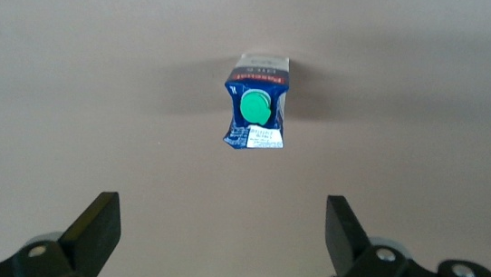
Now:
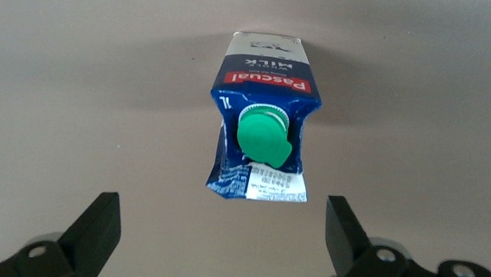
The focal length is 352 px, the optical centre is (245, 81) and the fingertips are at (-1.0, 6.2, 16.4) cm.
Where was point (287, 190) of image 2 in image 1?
[270, 140]
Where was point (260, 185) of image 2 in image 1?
[255, 139]
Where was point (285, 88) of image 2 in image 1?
[269, 81]
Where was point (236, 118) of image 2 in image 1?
[240, 99]
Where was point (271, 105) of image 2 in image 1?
[259, 90]
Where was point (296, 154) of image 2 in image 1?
[274, 116]
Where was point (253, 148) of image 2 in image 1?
[249, 114]
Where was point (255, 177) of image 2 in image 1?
[252, 134]
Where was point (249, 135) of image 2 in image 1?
[247, 107]
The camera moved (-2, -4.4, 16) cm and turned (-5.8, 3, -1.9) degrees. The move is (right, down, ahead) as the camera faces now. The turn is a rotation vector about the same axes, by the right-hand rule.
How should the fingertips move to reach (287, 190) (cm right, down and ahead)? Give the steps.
Same point in image 1: (270, 140)
Lens distortion: small
Corrected for the turn = (270, 140) rotated by (5.8, -3, 1.9) degrees = (250, 104)
Shift in y = 104 − 190 = -86 px
Pixels from centre = 104 − 81 = 23 px
Depth = (focal length × move down − pixels from centre × move ahead) ÷ shift = (352 × (-4.4) − 23 × 16) ÷ (-86) = (-1548.8 − 368) ÷ (-86) = -1916.8 ÷ (-86) = 22.3 cm
Right of the camera = (x − centre x) × depth ÷ focal length = (287 − 245) × 22.3 ÷ 352 = 2.7 cm
Down from the camera = (y − centre y) × depth ÷ focal length = (190 − 81) × 22.3 ÷ 352 = 6.9 cm
Offset = (right, down, depth) − fingertips = (2.7, 6.9, 22.3) − (-1.0, 6.2, 16.4) = (3.7, 0.7, 5.9) cm
Between the fingers? no
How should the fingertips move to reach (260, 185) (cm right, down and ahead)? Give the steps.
Same point in image 1: (255, 139)
Lens distortion: small
Corrected for the turn = (255, 139) rotated by (5.8, -3, 1.9) degrees = (235, 103)
Shift in y = 103 − 185 = -82 px
Pixels from centre = 103 − 81 = 22 px
Depth = (focal length × move down − pixels from centre × move ahead) ÷ shift = (352 × (-4.4) − 22 × 16) ÷ (-82) = (-1548.8 − 352) ÷ (-82) = -1900.8 ÷ (-82) = 23.2 cm
Right of the camera = (x − centre x) × depth ÷ focal length = (260 − 245) × 23.2 ÷ 352 = 1.0 cm
Down from the camera = (y − centre y) × depth ÷ focal length = (185 − 81) × 23.2 ÷ 352 = 6.9 cm
Offset = (right, down, depth) − fingertips = (1.0, 6.9, 23.2) − (-1.0, 6.2, 16.4) = (2.0, 0.7, 6.8) cm
Between the fingers? no
